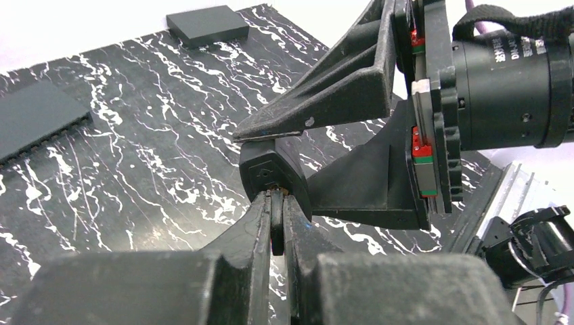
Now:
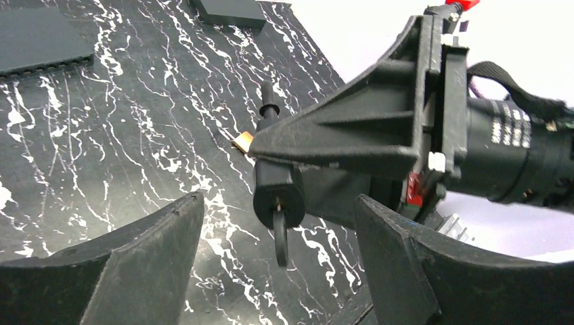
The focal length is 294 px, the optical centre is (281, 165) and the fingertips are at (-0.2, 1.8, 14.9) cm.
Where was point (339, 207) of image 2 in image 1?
[351, 195]
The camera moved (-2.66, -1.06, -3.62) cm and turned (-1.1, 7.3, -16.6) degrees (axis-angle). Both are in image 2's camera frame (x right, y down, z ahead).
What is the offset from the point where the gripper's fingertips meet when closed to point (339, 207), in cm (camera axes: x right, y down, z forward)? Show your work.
Match in image 1: (351, 195)
Lens distortion: small
Corrected for the turn = (351, 195) rotated by (1.1, -7.3, 16.6) degrees = (302, 202)
Disparity in x = 302 - 339 = -37 px
Pixels from centre = 302 - 281 = 21 px
Depth = (focal length * move right - pixels from centre * move ahead) / disparity = (294 * (-2.66) - 21 * (-3.62)) / (-37) = (-782.04 - (-76.02)) / (-37) = -706.02 / (-37) = 19.1 cm
Right of the camera = (x - centre x) * depth / focal length = (339 - 281) * 19.1 / 294 = 3.8 cm
Down from the camera = (y - centre y) * depth / focal length = (207 - 165) * 19.1 / 294 = 2.7 cm
From the fingertips = (right, down, depth) - fingertips = (3.8, 2.7, 19.1) - (-0.2, 1.8, 14.9) = (4.0, 0.9, 4.2) cm
If I closed now, would that point be between the fingertips? no
